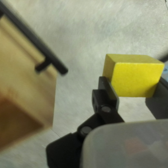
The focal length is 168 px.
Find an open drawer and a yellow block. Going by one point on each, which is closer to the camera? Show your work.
Open drawer: pixel (24, 80), depth ≈ 18.4 cm
Yellow block: pixel (133, 79), depth ≈ 14.0 cm
Compare the depths: 14.0 < 18.4
Answer: yellow block
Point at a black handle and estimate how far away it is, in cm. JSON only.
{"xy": [30, 37], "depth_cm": 18.1}
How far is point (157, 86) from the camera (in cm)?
14.2
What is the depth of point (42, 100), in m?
0.20
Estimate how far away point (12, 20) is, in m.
0.17
